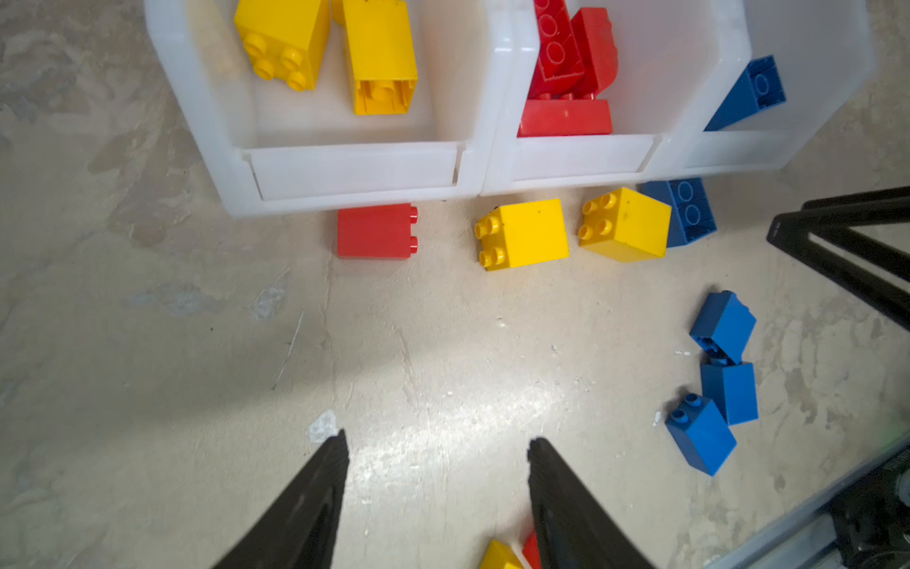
Trading the positions of the blue lego near <696, 425> and the small yellow brick near <282, 28>, which of them, the small yellow brick near <282, 28> or the blue lego near <696, 425>, moves to the left?
The blue lego

Poking the small yellow brick near <282, 28> so it drifts toward the blue lego near <696, 425>: right or left side, as the camera sees it?
Left

Pulled directly away from the camera, would the small yellow brick near <282, 28> lead the way ahead of the blue lego near <696, 425>?
No

Sorting the blue lego near <696, 425> and the small yellow brick near <282, 28> by pixel row counted from the top, smallest first, which ends up first in the list: the small yellow brick near <282, 28> or the blue lego near <696, 425>?
The small yellow brick

To make 'the blue lego near <696, 425> is ___ the camera than the small yellow brick near <282, 28>' false, which would you put in the blank, farther from or closer to?
Closer to

